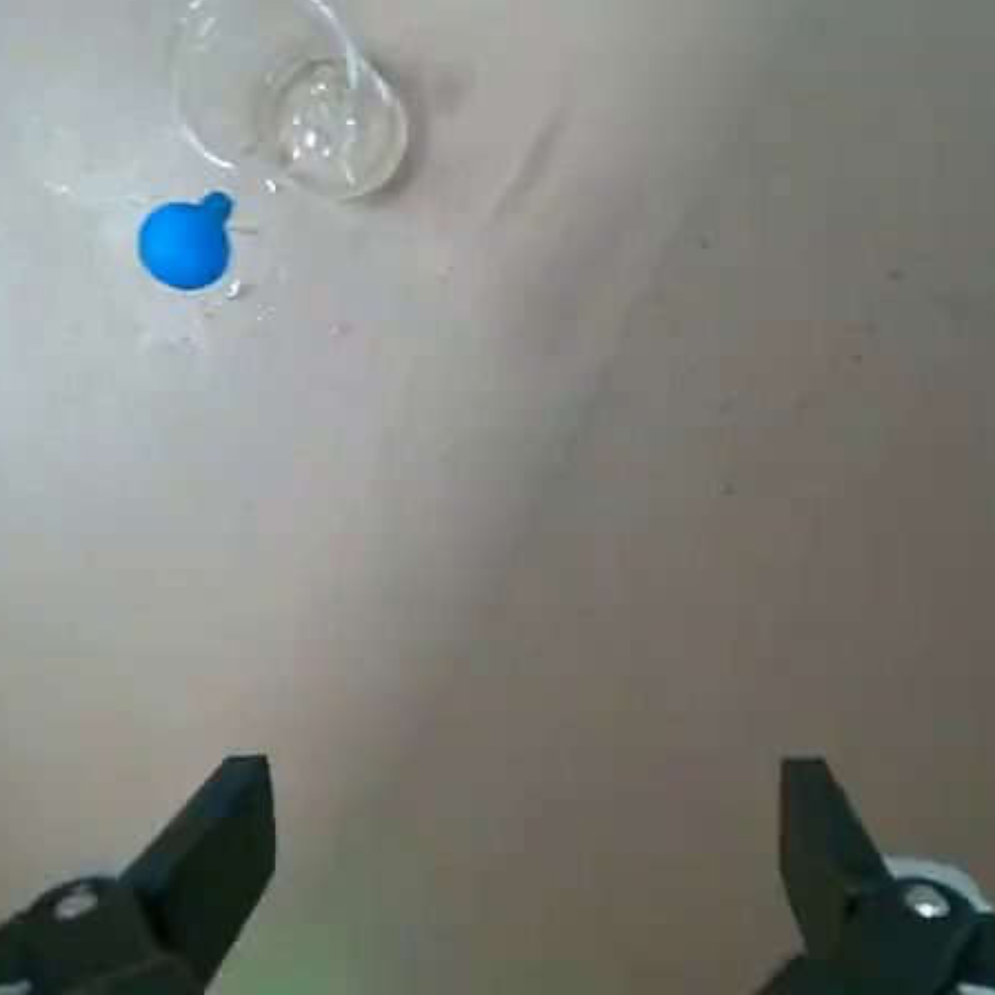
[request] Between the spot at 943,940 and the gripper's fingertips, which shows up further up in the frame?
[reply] In the frame, the gripper's fingertips appear further up.
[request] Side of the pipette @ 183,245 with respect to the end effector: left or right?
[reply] For the pipette @ 183,245, it's left.
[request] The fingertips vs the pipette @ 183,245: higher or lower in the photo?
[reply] In the photo, the fingertips appear lower than the pipette @ 183,245.
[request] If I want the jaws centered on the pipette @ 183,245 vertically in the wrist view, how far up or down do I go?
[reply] 12.0 cm up.
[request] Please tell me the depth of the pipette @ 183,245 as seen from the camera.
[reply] I'd say 33.6 cm.
